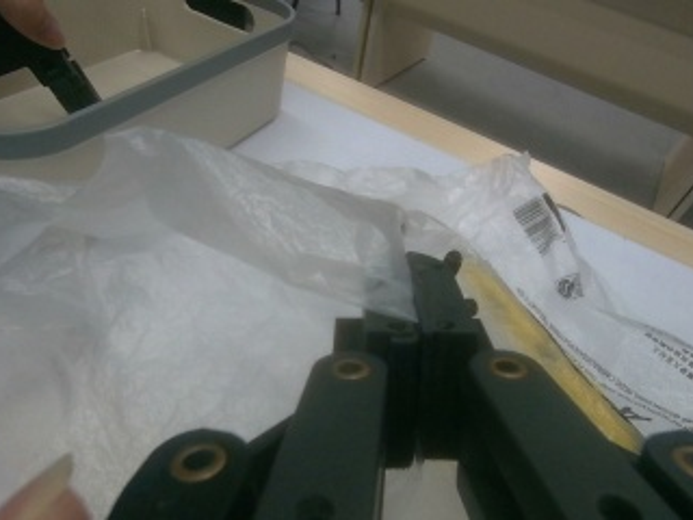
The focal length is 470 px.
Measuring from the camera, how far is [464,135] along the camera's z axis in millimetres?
501

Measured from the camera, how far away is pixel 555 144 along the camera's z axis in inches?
74.65

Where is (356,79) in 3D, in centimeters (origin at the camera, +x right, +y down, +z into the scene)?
(4.0, -70.4, 183.1)

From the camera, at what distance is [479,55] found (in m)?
2.377

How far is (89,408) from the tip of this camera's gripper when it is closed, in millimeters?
195

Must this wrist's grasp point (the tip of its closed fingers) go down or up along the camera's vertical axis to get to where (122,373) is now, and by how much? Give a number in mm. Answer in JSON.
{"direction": "down", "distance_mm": 52}

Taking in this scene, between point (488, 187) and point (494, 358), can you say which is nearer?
point (494, 358)

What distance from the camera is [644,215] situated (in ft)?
1.471

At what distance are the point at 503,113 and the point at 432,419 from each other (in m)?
2.139

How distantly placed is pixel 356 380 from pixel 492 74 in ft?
8.074

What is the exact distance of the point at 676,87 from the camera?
1329mm

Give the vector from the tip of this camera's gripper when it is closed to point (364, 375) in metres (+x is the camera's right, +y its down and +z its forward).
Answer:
(-0.010, 0.011, -0.042)

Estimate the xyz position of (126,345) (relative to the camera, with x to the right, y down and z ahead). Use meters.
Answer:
(-0.119, 0.046, 0.258)

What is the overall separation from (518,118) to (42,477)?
6.924 ft

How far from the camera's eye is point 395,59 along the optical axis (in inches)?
77.30

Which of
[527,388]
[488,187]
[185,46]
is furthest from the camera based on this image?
[185,46]

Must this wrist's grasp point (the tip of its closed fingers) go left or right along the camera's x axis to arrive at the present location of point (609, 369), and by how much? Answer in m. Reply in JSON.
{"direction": "right", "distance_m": 0.134}

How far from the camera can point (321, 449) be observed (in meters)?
0.055

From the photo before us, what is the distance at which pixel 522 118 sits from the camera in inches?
78.84

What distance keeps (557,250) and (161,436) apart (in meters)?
0.254

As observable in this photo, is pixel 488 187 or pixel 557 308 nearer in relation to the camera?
pixel 557 308

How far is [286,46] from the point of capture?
1.254ft

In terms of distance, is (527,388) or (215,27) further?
(215,27)

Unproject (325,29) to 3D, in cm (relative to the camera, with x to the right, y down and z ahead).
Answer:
(-9.7, -111.8, 227.8)

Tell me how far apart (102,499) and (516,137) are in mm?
1949

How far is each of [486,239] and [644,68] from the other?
140.6 cm

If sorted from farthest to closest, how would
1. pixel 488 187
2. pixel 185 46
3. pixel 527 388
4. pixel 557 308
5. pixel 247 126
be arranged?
pixel 185 46, pixel 247 126, pixel 488 187, pixel 557 308, pixel 527 388
